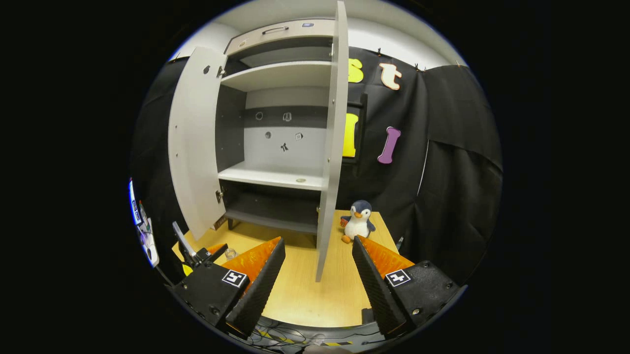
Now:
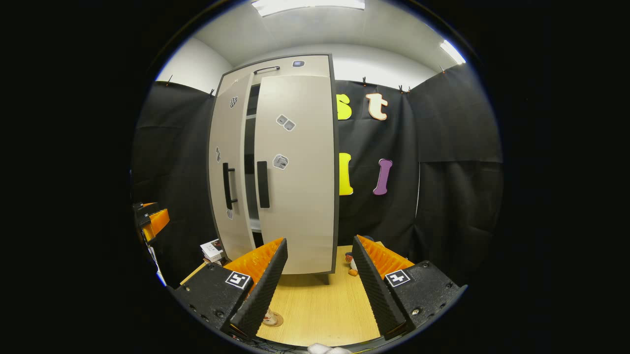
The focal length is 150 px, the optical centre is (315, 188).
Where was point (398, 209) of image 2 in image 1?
[401, 182]
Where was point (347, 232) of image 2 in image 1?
[346, 195]
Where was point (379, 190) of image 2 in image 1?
[384, 158]
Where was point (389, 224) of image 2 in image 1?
[390, 197]
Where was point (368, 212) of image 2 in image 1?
[370, 179]
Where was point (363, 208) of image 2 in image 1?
[366, 174]
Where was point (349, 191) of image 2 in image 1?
[352, 152]
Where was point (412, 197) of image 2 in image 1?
[416, 172]
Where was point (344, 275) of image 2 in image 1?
[337, 240]
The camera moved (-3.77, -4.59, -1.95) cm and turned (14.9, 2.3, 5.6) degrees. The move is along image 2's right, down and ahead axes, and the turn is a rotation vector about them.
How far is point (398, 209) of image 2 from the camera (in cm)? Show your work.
Same point in image 1: (401, 182)
Lens distortion: too large to triangulate
Estimated depth ~ 102.3 cm
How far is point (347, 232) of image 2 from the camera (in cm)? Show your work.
Same point in image 1: (346, 195)
Lens distortion: too large to triangulate
Estimated depth ~ 103.6 cm
